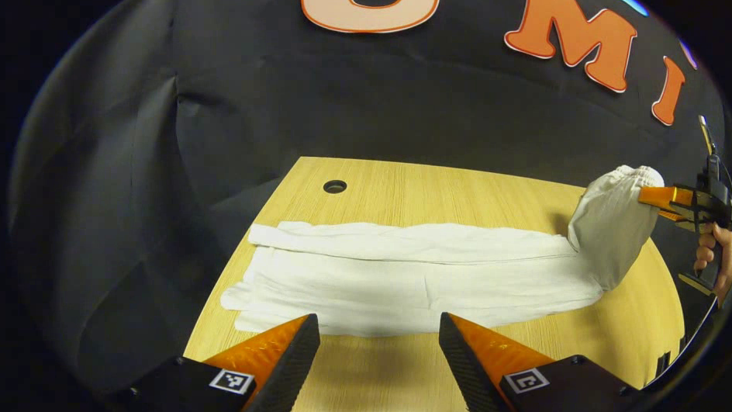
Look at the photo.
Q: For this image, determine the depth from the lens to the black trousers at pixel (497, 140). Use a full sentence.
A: I can't see the black trousers here.
